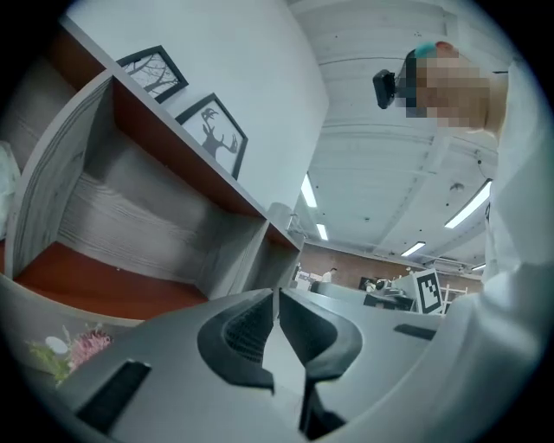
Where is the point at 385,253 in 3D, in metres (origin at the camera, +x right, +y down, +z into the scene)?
(3.894, 1.183, 3.889)

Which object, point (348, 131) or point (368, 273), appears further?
point (368, 273)

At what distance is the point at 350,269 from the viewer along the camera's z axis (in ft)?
14.271

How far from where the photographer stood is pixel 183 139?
10.6 centimetres

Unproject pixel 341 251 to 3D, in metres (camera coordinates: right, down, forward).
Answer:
(2.471, 1.207, 4.749)

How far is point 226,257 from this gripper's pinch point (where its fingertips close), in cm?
19.8

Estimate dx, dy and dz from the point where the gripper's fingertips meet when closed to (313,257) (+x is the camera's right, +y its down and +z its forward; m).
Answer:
(1.448, 1.462, 5.039)

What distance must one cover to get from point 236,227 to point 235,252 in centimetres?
5.8

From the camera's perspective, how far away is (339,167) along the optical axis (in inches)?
79.49

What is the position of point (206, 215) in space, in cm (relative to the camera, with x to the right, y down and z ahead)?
(-16.5, -1.1, 27.7)

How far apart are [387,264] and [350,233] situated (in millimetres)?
1937

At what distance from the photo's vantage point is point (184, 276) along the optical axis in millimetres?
242

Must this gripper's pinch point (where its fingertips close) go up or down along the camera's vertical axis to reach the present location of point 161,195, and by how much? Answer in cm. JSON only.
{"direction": "up", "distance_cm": 10.0}

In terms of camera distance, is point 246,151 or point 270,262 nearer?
point 246,151

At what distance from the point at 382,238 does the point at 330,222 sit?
172.5cm

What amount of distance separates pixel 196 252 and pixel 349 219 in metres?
3.764

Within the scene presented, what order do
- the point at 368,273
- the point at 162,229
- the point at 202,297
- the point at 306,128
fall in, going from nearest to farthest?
the point at 162,229 → the point at 202,297 → the point at 306,128 → the point at 368,273

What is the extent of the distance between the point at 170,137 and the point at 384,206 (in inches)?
127.99

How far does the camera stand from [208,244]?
0.291 meters

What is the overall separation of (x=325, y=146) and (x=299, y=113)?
1.436 meters

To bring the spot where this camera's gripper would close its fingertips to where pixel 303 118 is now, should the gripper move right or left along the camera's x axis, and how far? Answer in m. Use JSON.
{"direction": "right", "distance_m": 0.137}

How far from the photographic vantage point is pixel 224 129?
0.275 metres

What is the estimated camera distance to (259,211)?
0.234 meters

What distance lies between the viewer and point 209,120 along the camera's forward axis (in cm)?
23.7

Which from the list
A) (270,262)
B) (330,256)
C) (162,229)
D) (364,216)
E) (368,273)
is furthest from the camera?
(330,256)

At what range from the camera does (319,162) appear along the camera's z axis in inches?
82.40

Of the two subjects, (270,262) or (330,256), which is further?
(330,256)
